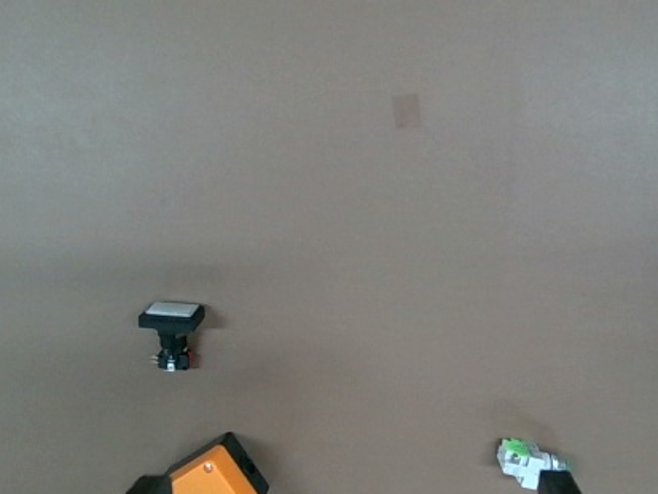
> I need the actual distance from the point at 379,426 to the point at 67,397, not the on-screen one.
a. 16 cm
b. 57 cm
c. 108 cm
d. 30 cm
d.
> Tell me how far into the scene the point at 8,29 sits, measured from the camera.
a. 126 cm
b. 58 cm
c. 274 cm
b.
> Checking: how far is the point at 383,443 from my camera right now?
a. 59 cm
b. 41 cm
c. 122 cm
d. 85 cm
a.
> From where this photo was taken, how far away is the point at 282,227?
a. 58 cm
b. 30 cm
a.
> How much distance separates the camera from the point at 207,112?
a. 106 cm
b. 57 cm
b.
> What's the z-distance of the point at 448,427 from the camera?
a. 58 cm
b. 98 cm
a.
